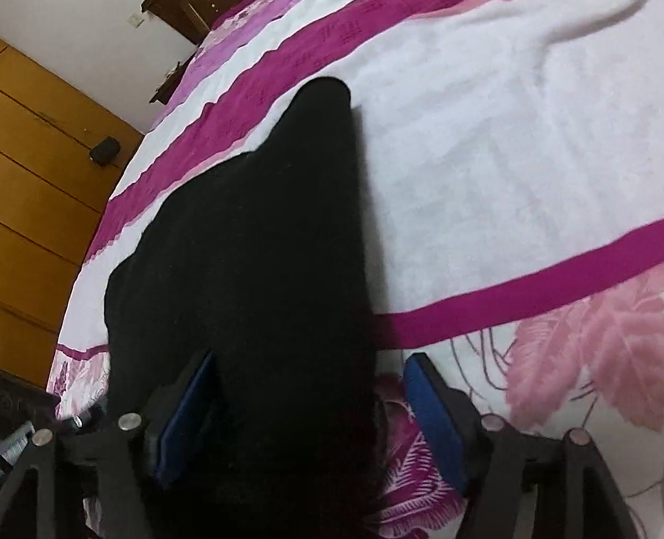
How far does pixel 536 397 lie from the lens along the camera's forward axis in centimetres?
8.5

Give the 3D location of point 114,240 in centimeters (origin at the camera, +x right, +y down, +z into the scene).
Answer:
(-39.3, -5.5, 49.5)

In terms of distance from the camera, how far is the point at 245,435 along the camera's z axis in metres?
0.095

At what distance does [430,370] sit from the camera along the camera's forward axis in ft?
0.326

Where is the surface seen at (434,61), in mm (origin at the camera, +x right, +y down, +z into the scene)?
(70, -135, 173)

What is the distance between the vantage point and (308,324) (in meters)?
0.114

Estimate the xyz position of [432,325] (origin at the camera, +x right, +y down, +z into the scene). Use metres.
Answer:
(0.038, 0.021, 0.118)

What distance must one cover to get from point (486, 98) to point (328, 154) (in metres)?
0.091

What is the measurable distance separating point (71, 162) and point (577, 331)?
2.524 m

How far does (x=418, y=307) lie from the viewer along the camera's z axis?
0.407ft

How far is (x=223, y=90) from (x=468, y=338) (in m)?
0.527

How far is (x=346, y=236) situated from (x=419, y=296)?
3.9 cm

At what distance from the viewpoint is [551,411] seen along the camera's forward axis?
0.080m

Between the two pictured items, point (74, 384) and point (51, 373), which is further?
point (51, 373)

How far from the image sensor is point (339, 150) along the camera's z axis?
162 millimetres

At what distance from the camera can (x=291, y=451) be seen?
9.3 centimetres

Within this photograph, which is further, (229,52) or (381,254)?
(229,52)

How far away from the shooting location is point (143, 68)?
5.492ft

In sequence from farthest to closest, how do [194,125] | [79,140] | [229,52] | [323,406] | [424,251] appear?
[79,140] → [229,52] → [194,125] → [424,251] → [323,406]

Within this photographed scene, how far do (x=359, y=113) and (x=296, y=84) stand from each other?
122mm

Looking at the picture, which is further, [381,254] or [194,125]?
[194,125]

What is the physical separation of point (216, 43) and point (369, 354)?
135.6 centimetres

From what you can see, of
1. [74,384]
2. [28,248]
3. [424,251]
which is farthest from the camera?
[28,248]
